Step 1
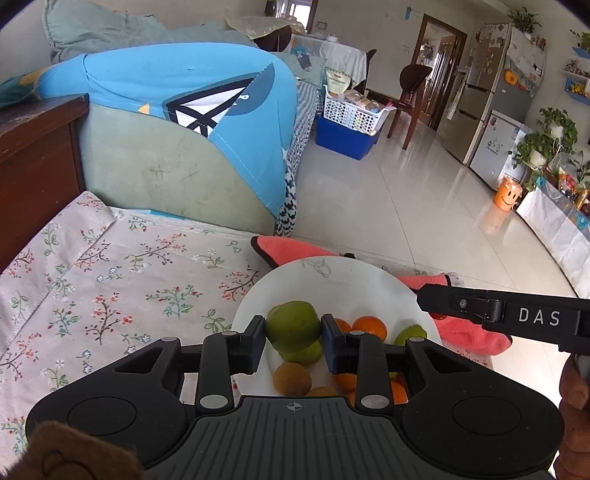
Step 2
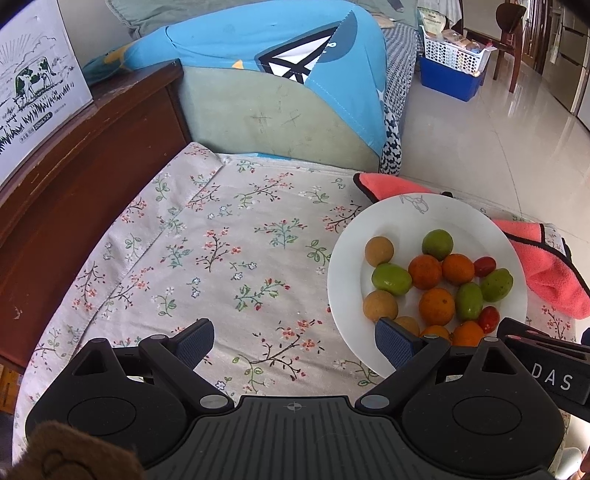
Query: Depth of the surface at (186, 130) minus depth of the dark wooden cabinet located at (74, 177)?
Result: The surface at (186, 130) sits 17.6 cm further back.
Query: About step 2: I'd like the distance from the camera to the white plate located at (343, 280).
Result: 24.9 cm from the camera.
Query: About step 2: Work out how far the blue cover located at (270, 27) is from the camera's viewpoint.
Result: The blue cover located at (270, 27) sits about 24.6 cm away.
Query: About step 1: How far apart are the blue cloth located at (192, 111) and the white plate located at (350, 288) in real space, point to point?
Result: Looks like 27.1 cm.
